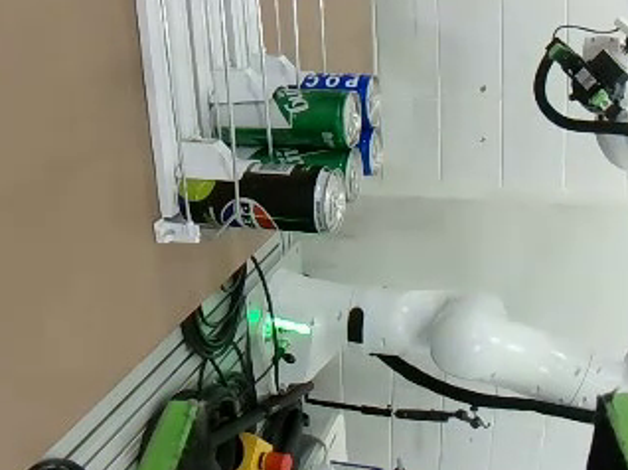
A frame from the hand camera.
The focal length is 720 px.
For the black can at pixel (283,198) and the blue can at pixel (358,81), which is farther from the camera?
It would be the blue can.

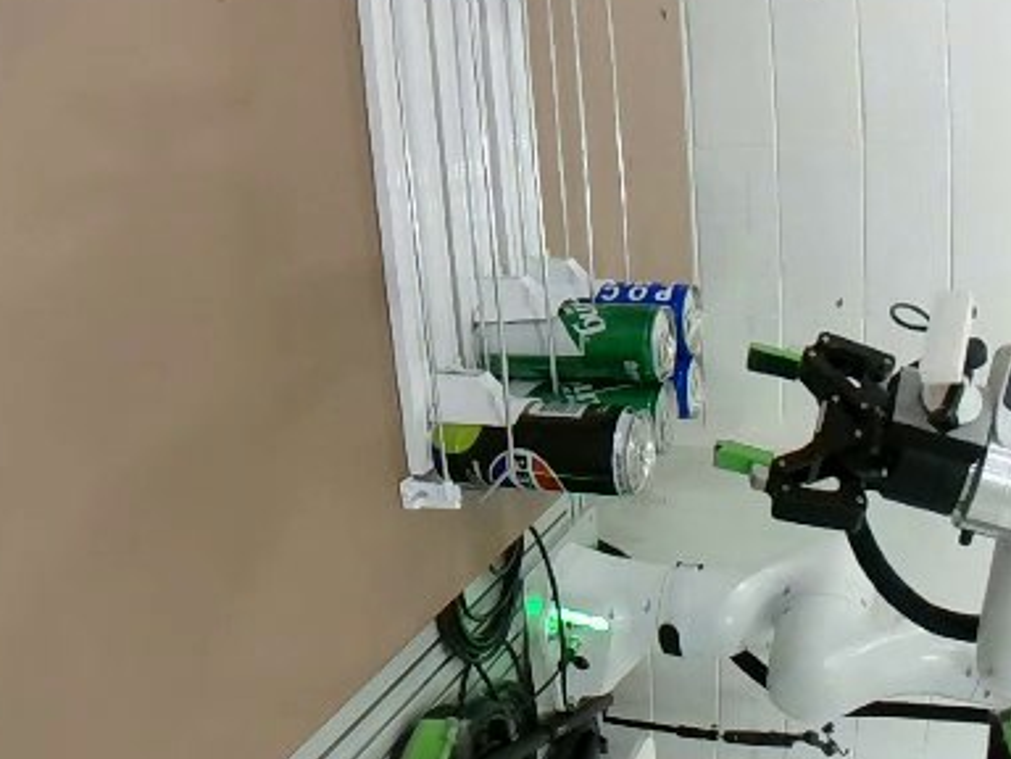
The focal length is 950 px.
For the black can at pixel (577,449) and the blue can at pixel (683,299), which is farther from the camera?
It would be the blue can.

